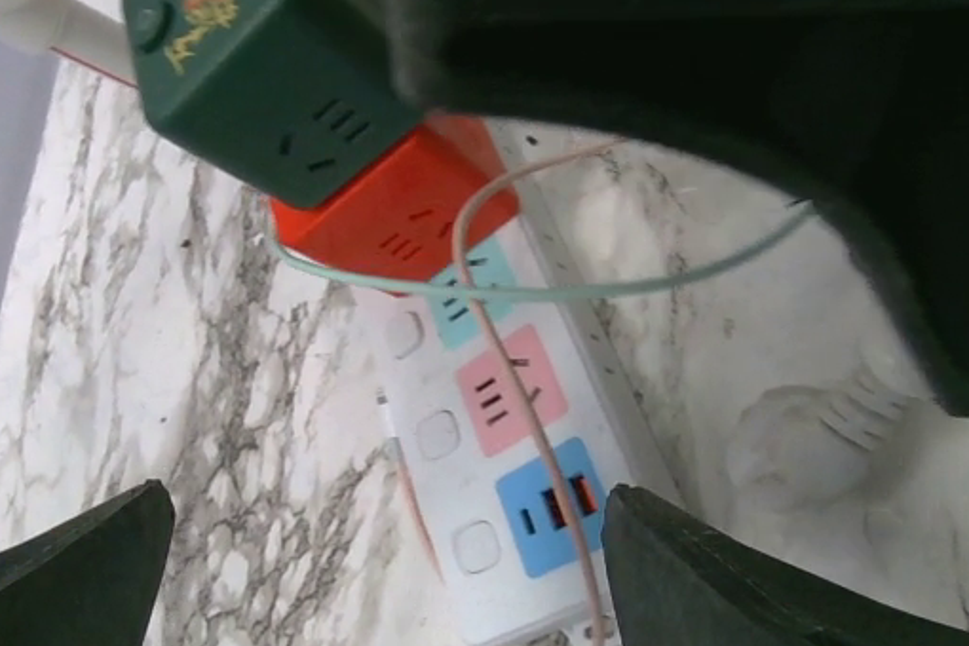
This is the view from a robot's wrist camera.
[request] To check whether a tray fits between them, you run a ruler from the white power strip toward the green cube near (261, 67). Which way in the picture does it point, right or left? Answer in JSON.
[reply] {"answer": "left"}
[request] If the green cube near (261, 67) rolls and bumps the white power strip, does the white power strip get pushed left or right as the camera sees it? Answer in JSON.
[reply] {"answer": "right"}
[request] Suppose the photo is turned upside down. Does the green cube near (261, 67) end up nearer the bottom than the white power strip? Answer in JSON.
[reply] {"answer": "yes"}
